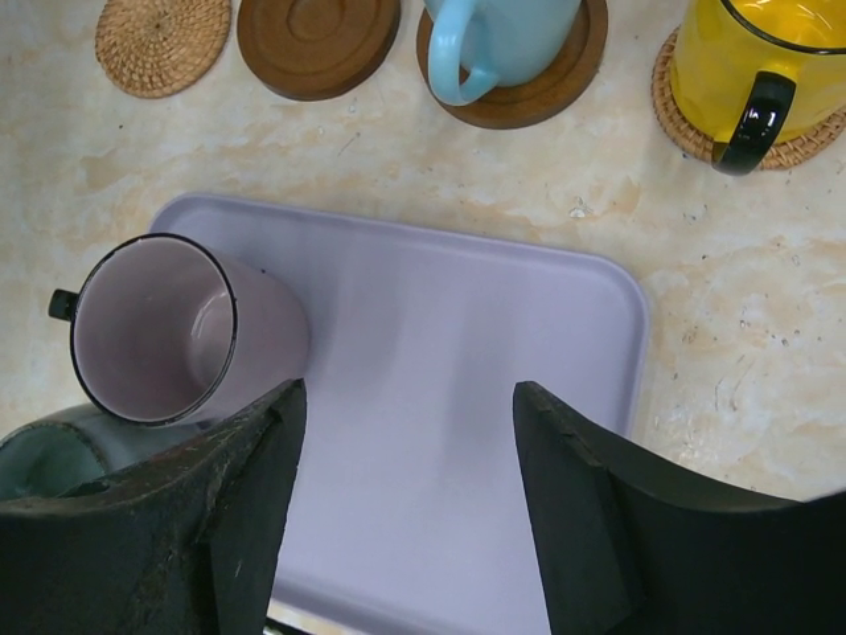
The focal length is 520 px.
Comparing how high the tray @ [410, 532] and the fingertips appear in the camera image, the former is lower.
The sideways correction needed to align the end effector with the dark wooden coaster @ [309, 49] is 7 cm left.
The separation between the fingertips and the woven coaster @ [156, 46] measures 35 cm.
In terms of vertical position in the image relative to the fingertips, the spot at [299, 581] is further down.
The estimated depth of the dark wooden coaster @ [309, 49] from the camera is 32 cm.
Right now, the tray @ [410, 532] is 16 cm from the gripper tips.
